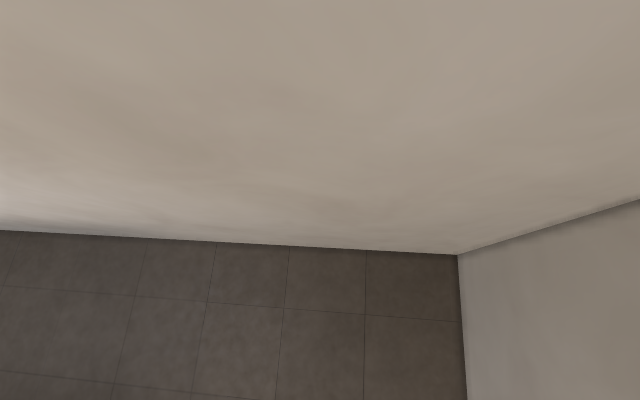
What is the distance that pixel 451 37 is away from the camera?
25.2 cm

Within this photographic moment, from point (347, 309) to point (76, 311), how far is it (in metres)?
1.61

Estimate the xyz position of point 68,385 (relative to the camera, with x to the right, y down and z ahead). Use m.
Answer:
(-1.395, 1.029, 1.587)

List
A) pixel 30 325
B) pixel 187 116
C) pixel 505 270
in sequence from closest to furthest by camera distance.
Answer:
1. pixel 187 116
2. pixel 505 270
3. pixel 30 325

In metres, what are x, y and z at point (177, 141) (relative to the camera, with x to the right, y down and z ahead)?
(-0.240, -0.099, 0.483)

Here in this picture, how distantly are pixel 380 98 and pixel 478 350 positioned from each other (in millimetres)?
1404

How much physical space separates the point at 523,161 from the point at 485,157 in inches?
2.57

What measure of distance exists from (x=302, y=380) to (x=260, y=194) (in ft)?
3.96

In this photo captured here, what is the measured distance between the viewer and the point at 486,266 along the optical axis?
1247 millimetres

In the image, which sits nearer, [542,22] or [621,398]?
[542,22]

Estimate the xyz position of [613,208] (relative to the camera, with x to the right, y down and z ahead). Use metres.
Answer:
(0.670, 0.019, 0.653)

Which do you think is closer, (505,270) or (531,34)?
(531,34)

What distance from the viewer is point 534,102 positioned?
328mm

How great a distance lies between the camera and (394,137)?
42.3 centimetres

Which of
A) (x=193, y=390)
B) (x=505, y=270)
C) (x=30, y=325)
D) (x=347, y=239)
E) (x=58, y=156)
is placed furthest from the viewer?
(x=30, y=325)

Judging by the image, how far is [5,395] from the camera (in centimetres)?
160.3

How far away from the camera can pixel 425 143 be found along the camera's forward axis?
0.43 metres

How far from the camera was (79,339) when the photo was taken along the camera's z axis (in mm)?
1655

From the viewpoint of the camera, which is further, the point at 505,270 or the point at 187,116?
the point at 505,270

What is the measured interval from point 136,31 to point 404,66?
259mm

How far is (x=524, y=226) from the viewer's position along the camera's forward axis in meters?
0.88

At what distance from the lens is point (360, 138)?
1.418ft

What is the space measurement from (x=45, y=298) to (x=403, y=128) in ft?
7.71
